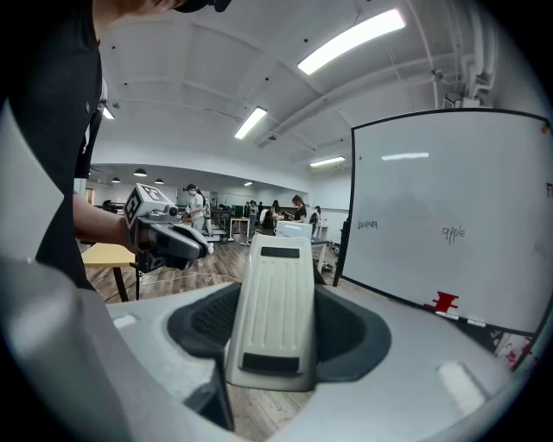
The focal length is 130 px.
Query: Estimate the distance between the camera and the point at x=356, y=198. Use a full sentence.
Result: From the viewpoint of this photo, the point at x=356, y=198 is 2.3 feet away.
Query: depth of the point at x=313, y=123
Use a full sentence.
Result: In this image, the depth of the point at x=313, y=123 is roughly 10.0 feet.
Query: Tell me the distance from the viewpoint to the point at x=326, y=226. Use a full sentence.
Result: The distance between the lens and the point at x=326, y=226 is 18.7 feet.
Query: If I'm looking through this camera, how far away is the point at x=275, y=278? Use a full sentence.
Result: The point at x=275, y=278 has a depth from the camera of 0.3 feet.
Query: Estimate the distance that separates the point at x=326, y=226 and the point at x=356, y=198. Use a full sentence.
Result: The distance from the point at x=326, y=226 to the point at x=356, y=198 is 17.5 feet.
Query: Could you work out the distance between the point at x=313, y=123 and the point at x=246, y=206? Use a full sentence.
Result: The real-world distance between the point at x=313, y=123 and the point at x=246, y=206 is approximately 12.7 feet.
